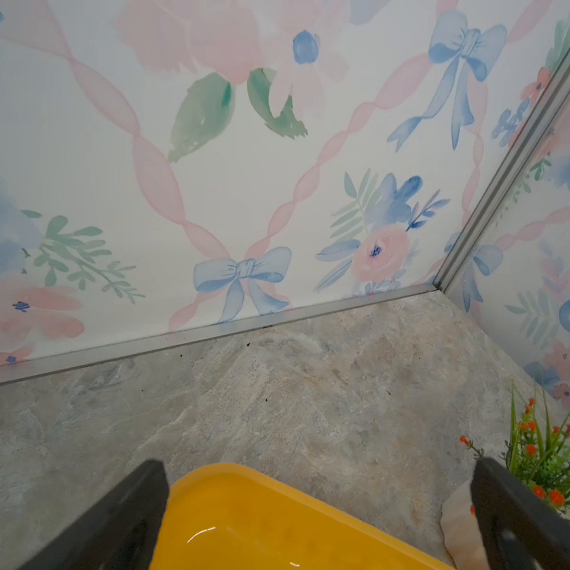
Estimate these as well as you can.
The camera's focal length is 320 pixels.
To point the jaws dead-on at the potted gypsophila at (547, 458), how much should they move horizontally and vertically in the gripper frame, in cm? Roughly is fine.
19 cm right, then 15 cm down
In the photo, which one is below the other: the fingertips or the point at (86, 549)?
the point at (86, 549)
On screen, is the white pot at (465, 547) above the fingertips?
no
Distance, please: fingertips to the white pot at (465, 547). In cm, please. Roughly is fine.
33 cm
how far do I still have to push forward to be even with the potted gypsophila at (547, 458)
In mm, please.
116 mm
